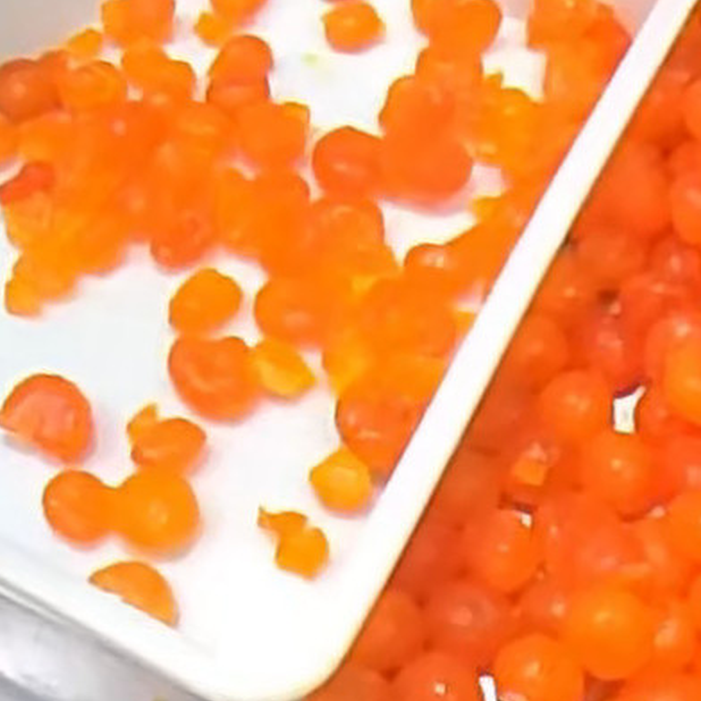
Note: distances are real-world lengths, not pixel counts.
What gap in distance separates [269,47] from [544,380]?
0.725 ft

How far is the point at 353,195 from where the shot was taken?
0.590 m

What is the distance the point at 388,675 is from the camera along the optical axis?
46.9cm

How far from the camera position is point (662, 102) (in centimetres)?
59.0

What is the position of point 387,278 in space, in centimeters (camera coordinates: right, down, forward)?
(1.4, -2.9, 55.0)

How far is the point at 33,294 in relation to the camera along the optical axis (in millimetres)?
565

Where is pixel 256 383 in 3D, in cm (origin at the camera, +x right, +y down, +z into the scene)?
(-3.7, 1.3, 53.2)

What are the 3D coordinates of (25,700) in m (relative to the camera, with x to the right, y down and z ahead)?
(-0.112, 0.121, 0.472)

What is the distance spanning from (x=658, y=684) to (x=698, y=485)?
3.22 inches

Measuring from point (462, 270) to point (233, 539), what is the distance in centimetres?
14.8

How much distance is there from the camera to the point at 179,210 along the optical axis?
1.906ft

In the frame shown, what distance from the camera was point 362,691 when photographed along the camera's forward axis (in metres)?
0.460

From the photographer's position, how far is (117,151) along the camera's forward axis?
58.6 cm

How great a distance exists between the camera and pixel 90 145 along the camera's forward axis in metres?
0.588

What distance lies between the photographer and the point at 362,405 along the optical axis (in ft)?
1.687

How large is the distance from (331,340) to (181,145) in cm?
12.0

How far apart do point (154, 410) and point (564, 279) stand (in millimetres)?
171

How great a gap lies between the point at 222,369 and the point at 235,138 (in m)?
0.121
